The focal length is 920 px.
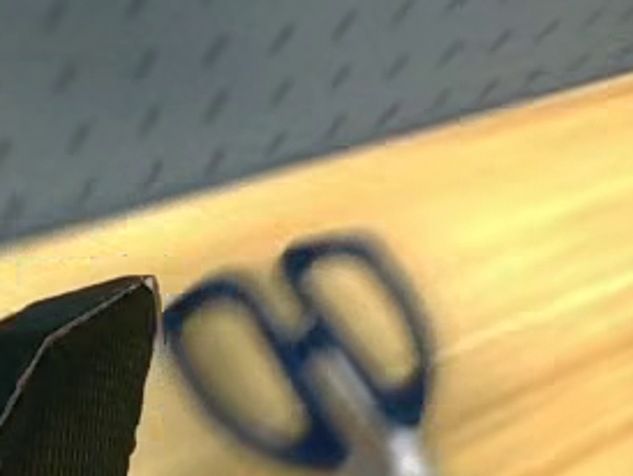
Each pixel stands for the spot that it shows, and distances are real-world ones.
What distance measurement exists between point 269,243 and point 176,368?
0.056m

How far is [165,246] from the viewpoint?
0.992ft

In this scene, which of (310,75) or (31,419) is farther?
(310,75)

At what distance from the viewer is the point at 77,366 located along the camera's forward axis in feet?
0.271

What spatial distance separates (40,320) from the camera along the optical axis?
0.275 ft

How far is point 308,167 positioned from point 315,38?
0.049m

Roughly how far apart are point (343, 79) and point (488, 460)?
152mm

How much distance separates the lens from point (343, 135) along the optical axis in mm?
359

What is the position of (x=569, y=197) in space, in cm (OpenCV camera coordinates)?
(9.6, -1.5, 33.9)

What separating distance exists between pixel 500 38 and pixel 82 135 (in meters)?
0.164

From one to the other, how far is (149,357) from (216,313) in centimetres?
18.6

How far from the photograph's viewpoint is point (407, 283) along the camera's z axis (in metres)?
0.305

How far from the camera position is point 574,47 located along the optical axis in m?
0.379

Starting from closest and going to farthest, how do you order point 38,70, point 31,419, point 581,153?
point 31,419
point 38,70
point 581,153

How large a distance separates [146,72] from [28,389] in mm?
246

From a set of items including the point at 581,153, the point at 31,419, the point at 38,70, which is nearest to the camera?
the point at 31,419

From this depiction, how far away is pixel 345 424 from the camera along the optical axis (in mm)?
268

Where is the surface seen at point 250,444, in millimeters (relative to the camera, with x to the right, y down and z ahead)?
(-18, 59, 261)

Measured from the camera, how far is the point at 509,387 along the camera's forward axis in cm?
28.2

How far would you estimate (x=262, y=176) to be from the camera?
13.49 inches

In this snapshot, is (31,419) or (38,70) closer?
(31,419)

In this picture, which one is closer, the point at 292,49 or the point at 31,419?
the point at 31,419

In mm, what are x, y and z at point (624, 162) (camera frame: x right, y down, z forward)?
(123, -30, 356)
